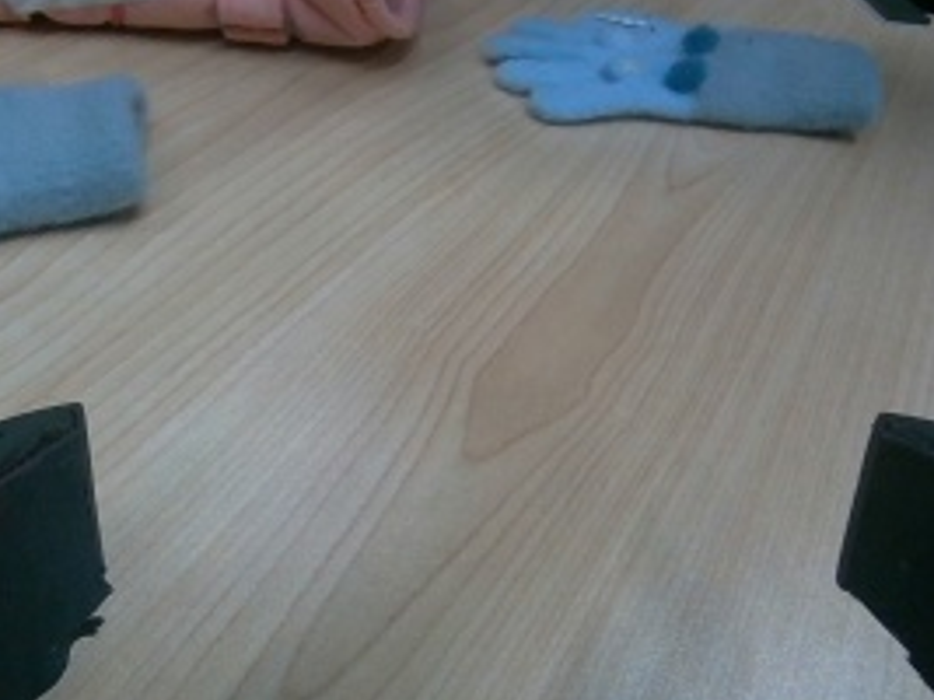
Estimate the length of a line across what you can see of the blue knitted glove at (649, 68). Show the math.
Real size ~ 13.2 cm
Edge pixels: (490, 62), (878, 79)
Size in the image = sqrt((878 - 490)**2 + (79 - 62)**2) = 388 px
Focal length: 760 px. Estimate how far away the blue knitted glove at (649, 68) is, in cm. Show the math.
Distance = focal length * real size / size in the image = 760 * 13.2 / 388 = 25.9 cm
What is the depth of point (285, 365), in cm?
16.4
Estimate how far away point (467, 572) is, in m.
0.133
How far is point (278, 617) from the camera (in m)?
0.124
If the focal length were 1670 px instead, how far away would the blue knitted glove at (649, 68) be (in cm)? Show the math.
Distance = focal length * real size / size in the image = 1670 * 13.2 / 388 = 56.8 cm
